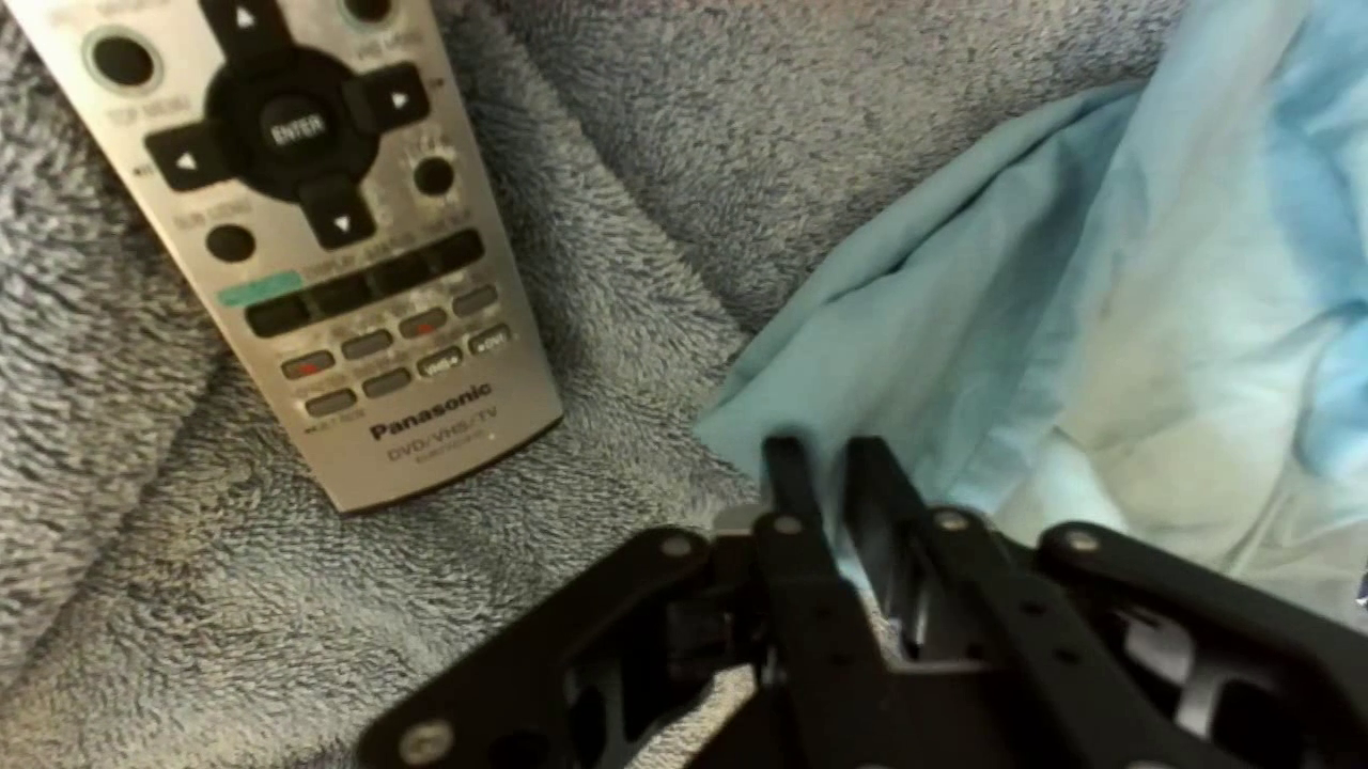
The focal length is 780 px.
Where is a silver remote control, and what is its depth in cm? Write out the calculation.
Location: (298, 266)
Endpoints: (184, 275), (460, 95)
Span in the image = √((460 - 184)² + (275 - 95)²) = 330 px
Actual span ≈ 5.0 cm
Distance = focal length × actual span / span in the image = 780 × 5.0 / 330 = 11.8 cm
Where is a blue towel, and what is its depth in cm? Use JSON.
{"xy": [908, 364], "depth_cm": 18.1}
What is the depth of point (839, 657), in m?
0.09
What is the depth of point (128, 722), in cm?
15.9
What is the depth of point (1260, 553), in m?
0.25
